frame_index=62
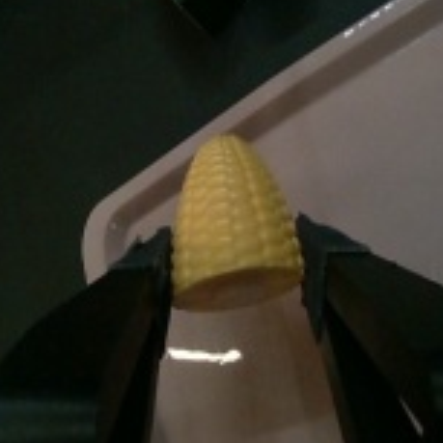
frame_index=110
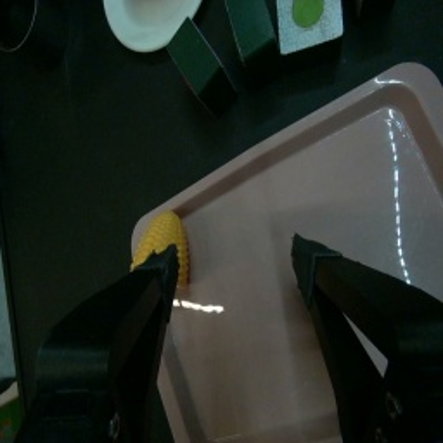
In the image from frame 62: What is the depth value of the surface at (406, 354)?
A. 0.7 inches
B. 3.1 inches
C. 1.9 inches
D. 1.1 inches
B.
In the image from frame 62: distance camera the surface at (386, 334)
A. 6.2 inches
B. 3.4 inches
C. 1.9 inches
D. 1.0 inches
B.
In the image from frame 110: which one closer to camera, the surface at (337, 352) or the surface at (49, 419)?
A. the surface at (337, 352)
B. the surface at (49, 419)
B.
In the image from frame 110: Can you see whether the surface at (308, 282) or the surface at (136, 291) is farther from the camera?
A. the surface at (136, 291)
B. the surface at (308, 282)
B.
